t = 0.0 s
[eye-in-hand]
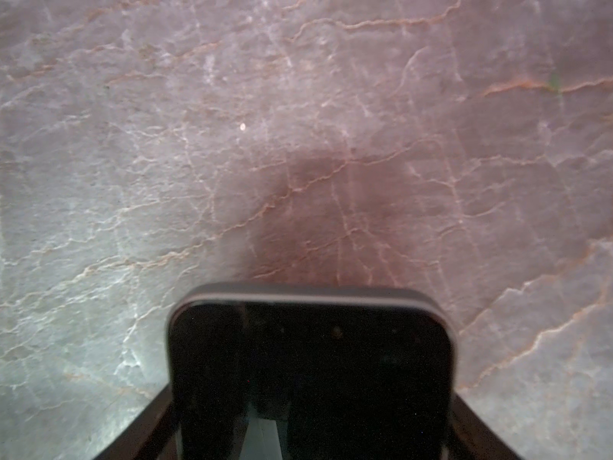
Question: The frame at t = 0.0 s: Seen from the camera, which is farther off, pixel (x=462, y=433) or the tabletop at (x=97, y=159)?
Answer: The more distant is the tabletop at (x=97, y=159).

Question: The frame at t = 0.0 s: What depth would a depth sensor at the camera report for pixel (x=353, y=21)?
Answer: The depth is 10.1 centimeters.

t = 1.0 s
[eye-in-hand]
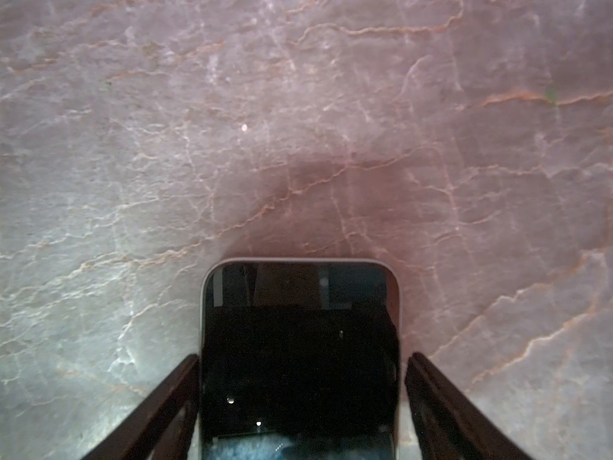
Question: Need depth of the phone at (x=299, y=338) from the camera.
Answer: Its depth is about 9.0 centimeters.

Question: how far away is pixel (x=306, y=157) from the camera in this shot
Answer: Pixel (x=306, y=157) sits about 10.1 centimeters away.

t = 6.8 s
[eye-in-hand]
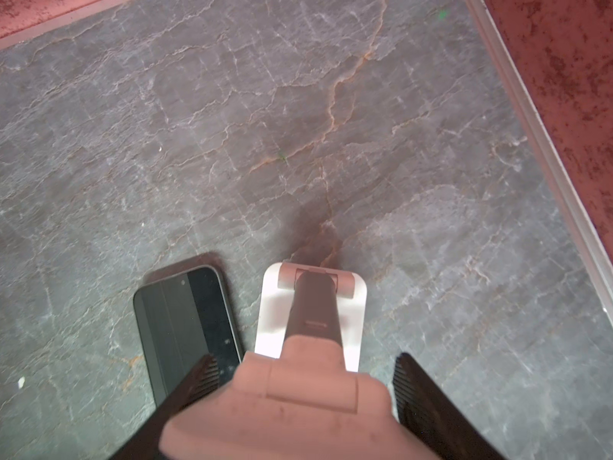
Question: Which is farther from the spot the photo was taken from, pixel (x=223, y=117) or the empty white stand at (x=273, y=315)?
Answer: Probably pixel (x=223, y=117).

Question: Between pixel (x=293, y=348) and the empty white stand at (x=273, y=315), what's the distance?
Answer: About 8.8 centimeters apart.

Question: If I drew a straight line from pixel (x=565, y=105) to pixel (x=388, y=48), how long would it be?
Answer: 17.2 centimeters

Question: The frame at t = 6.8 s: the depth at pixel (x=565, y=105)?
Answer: That's 23.9 centimeters.

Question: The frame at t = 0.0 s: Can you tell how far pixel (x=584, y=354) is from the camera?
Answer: It's roughly 10.9 centimeters from the lens.

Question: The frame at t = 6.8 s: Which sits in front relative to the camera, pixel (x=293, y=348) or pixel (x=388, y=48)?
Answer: Pixel (x=293, y=348) is closer to the camera.

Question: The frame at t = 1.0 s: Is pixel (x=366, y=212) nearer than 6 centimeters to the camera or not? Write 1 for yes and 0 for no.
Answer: 0

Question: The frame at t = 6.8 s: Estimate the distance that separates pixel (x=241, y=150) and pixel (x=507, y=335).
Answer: About 24.7 centimeters.

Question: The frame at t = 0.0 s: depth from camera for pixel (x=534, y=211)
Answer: Around 10.7 centimeters.

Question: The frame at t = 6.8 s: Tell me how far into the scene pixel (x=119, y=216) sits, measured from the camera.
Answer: Looks like 21.6 centimeters.

